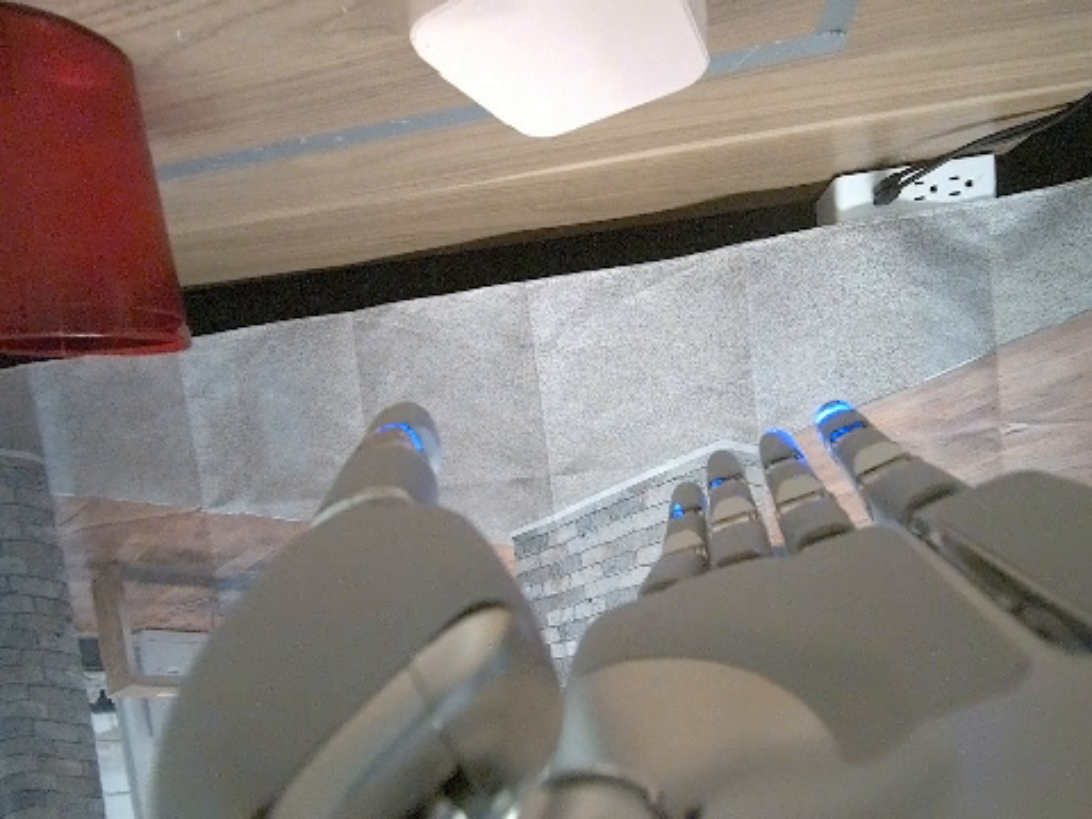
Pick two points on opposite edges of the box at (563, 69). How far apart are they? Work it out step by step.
True span ~ 11.1 cm
Endpoints: (433, 69), (706, 69)
Span in pixels = 706 - 433 = 273 px
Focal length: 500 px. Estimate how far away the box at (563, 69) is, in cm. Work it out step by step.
Depth = focal length * true span / span in pixels = 500 * 11.1 / 273 = 20.3 cm
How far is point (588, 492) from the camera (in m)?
0.544
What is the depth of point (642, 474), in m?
0.534
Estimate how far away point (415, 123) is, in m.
0.329
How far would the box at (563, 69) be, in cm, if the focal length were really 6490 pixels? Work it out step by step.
Depth = focal length * true span / span in pixels = 6490 * 11.1 / 273 = 263.9 cm
